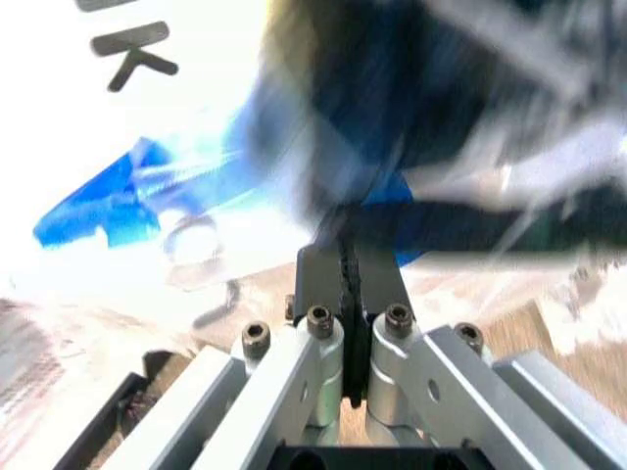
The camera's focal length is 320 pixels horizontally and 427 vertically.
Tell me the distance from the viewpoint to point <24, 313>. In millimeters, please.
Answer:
The camera is 266 mm from point <24, 313>.
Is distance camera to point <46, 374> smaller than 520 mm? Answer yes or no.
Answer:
yes
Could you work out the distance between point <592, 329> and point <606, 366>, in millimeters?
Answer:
Just about 44 mm.
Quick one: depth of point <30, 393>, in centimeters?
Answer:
Somewhere near 28.8 cm.
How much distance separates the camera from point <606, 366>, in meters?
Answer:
0.495 m.
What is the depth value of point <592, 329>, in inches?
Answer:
It's about 20.4 in away.
